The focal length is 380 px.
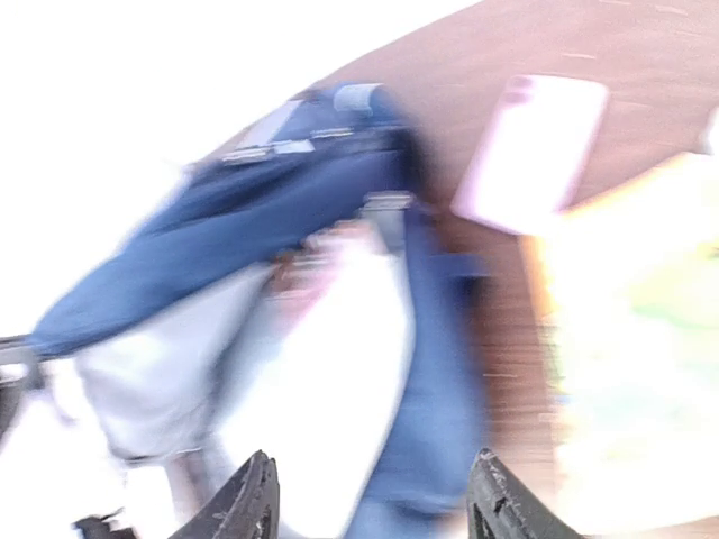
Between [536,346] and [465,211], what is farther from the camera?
[465,211]

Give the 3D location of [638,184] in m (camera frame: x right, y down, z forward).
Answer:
(0.191, -0.058, 0.214)

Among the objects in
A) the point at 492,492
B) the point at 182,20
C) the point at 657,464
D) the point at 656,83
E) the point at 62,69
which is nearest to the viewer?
the point at 492,492

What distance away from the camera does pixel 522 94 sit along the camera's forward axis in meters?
0.296

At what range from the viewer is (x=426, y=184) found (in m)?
0.338

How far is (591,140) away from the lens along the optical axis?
0.806ft

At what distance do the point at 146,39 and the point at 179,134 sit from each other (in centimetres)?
26.4

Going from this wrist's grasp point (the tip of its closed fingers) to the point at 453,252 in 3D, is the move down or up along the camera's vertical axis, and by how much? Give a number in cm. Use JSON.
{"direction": "up", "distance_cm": 6.7}

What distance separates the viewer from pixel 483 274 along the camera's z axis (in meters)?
0.276

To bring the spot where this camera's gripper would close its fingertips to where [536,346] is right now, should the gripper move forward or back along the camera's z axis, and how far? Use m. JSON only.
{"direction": "forward", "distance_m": 0.143}

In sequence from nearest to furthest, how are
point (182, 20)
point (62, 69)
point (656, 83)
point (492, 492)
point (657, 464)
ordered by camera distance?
point (492, 492) → point (657, 464) → point (656, 83) → point (182, 20) → point (62, 69)

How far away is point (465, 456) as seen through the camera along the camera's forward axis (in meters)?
0.191

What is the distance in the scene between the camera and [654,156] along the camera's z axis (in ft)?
0.688

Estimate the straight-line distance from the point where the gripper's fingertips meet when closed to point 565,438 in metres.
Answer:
0.174

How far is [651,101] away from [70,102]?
96.9cm

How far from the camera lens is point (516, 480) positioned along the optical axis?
71mm

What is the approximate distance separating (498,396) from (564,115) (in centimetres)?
22.2

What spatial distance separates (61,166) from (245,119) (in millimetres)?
407

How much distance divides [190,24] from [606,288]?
62.2 cm

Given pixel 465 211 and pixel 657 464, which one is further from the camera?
pixel 465 211

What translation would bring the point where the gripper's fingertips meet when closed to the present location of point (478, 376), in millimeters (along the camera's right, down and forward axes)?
(78, 23, 163)

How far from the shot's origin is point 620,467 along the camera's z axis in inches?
6.47

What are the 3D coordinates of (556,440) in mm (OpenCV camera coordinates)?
(122, 110, 204)

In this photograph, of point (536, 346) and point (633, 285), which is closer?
point (633, 285)

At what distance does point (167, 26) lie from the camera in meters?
0.458

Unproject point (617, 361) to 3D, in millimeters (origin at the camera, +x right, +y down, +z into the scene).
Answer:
(143, 53, 179)

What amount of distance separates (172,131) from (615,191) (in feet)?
2.648
